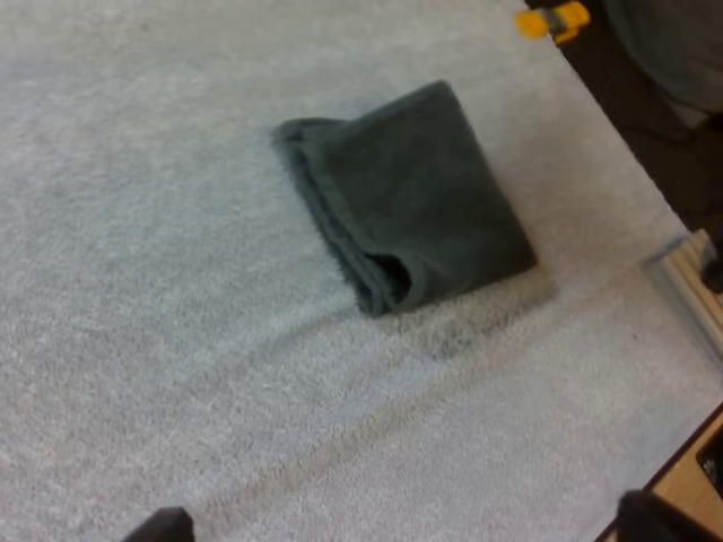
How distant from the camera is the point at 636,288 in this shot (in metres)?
0.53

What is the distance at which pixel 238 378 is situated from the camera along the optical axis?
33.5 cm

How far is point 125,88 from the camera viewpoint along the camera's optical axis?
0.39 meters

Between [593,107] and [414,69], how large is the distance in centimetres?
20.0

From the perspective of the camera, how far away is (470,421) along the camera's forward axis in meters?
0.39

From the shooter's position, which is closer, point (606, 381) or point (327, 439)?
point (327, 439)

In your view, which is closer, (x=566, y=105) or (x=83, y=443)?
(x=83, y=443)

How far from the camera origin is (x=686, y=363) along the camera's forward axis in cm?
52.1

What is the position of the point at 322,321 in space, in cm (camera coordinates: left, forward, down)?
(3.0, 37.3, 2.1)

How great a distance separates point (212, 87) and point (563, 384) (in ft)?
0.94

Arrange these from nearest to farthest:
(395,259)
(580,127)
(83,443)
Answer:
1. (83,443)
2. (395,259)
3. (580,127)

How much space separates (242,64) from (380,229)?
0.454ft

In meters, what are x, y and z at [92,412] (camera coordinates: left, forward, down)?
(0.121, 0.295, 0.055)

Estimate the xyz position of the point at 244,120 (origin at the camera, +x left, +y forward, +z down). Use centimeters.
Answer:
(8.0, 41.6, -9.8)

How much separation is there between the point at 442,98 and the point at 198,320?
0.26m

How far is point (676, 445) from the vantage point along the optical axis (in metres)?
0.47

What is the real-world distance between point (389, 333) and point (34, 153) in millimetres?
204

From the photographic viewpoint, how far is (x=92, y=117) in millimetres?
365

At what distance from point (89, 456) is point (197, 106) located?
8.29 inches

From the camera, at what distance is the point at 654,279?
0.55m

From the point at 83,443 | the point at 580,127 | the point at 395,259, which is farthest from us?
the point at 580,127

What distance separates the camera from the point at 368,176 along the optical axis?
0.44m
